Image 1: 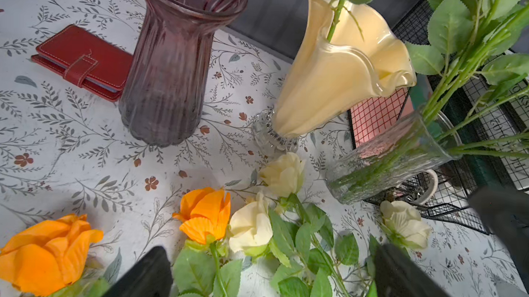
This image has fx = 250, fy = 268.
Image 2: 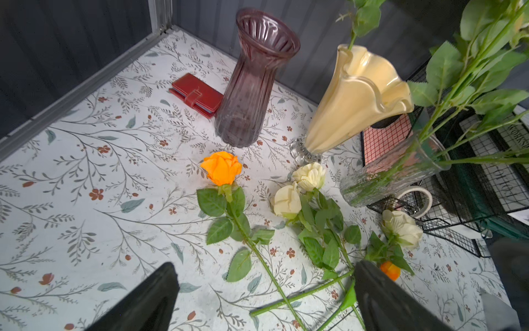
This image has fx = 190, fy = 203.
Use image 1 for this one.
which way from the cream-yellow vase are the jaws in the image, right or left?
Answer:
Left
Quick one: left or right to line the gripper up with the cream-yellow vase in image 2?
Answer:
Right
